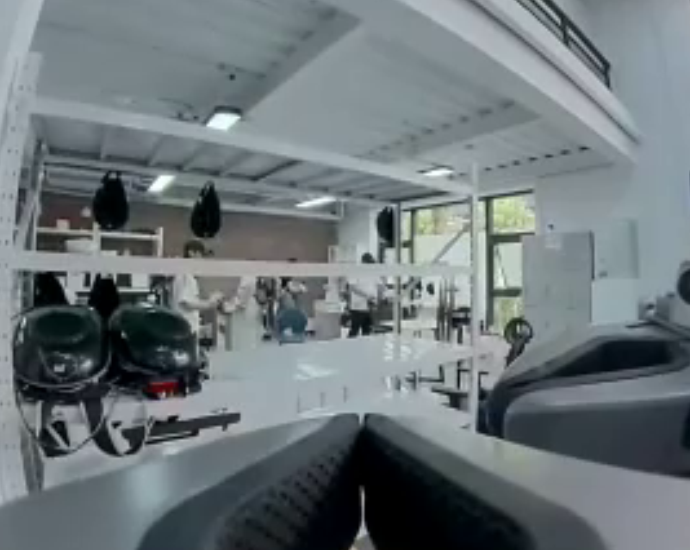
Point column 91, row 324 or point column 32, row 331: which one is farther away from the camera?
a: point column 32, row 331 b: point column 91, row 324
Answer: b
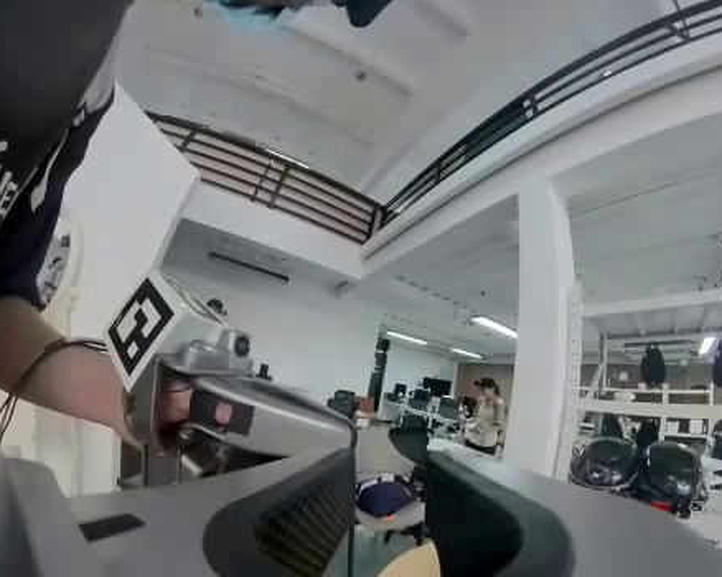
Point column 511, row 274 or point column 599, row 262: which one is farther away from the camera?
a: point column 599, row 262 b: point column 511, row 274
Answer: b
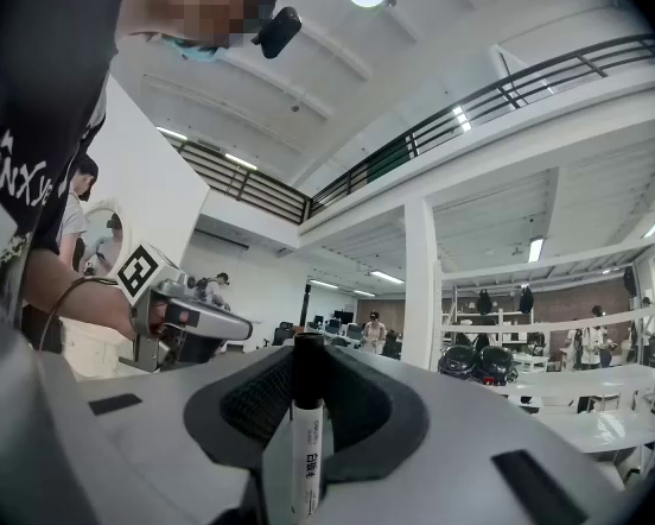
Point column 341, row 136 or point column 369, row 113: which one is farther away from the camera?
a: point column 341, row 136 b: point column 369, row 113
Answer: a
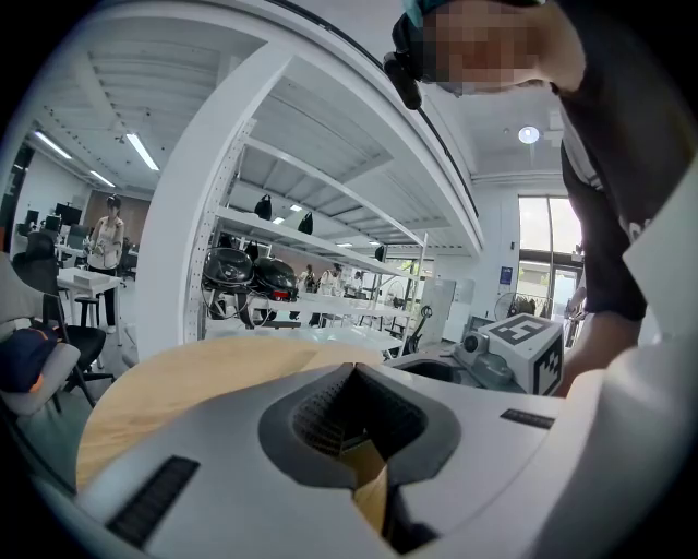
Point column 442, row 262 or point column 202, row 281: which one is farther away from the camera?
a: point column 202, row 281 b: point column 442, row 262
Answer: b
